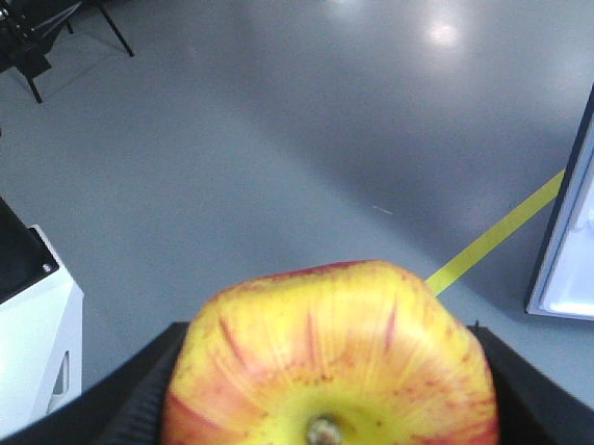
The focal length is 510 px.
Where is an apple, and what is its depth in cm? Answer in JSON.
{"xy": [327, 382], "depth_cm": 8.8}
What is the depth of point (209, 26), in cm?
261.9
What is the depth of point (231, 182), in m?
1.765
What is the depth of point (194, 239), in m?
1.591
